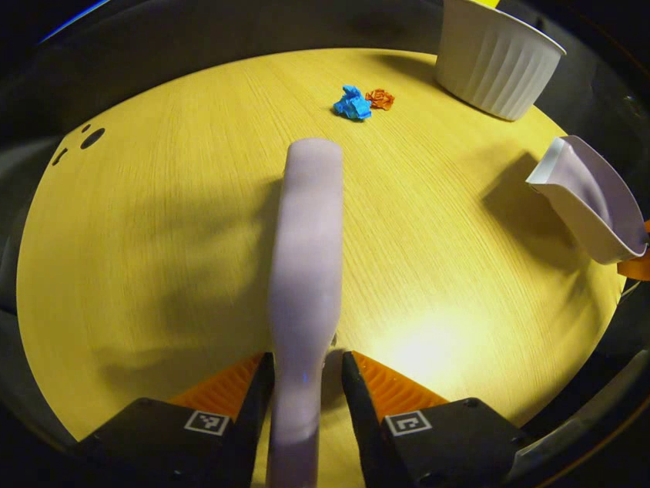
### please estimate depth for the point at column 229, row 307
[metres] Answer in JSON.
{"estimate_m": 0.150}

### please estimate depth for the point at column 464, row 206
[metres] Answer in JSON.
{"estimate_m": 0.197}

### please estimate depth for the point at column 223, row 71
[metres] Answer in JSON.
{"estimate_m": 0.275}

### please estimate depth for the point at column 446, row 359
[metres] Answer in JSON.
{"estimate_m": 0.145}

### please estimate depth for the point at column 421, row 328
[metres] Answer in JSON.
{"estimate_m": 0.154}

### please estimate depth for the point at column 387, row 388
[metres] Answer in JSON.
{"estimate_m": 0.094}

